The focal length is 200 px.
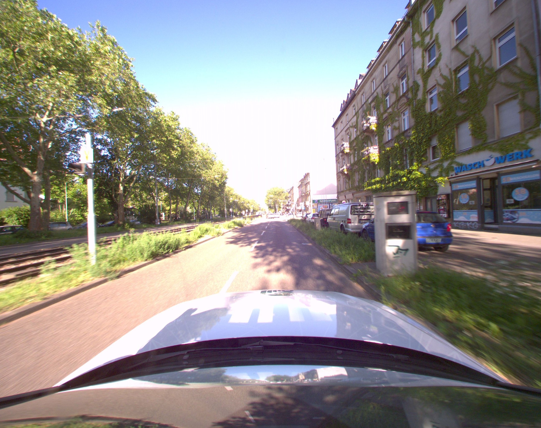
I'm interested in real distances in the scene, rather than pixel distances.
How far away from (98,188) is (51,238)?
22.0m

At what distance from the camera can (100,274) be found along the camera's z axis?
15.2 feet

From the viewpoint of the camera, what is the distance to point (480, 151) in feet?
39.4

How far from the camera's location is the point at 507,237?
9109 millimetres

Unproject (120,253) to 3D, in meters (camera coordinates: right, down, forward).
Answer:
(-4.68, 1.23, 6.17)

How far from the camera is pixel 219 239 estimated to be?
1211cm

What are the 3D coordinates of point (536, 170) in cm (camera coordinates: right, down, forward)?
(1229, -196, 948)

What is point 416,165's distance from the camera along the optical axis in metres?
17.1

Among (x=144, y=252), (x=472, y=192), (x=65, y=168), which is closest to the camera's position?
(x=144, y=252)

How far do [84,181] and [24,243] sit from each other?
74.6 feet

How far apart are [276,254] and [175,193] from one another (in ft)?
147

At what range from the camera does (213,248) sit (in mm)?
9171

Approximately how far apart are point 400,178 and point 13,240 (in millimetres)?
32837

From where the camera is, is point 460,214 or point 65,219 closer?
point 460,214

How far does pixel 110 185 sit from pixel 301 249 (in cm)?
3085

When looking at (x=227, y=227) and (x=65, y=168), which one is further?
(x=65, y=168)

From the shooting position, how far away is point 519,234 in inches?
380

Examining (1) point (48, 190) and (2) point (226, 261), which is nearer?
(2) point (226, 261)

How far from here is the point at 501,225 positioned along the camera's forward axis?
11.0m

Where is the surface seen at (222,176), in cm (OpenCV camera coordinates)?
(-1267, -867, 4958)

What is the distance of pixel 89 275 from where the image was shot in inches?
184

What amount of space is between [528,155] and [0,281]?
787 inches

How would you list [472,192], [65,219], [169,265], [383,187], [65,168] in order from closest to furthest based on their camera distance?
[169,265] < [472,192] < [383,187] < [65,168] < [65,219]
